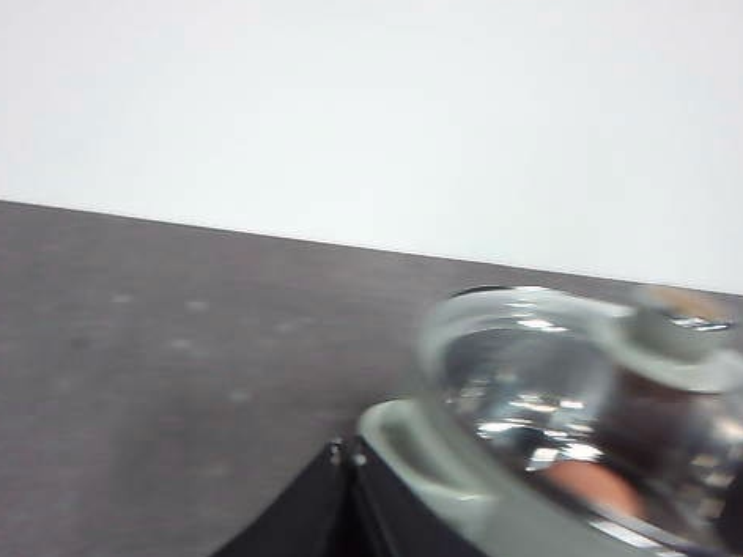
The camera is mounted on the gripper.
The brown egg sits 378 millimetres from the camera.
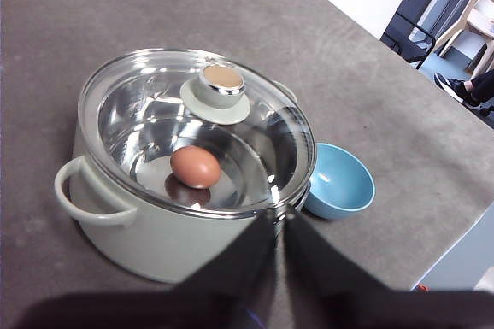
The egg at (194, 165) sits 413 millimetres from the camera.
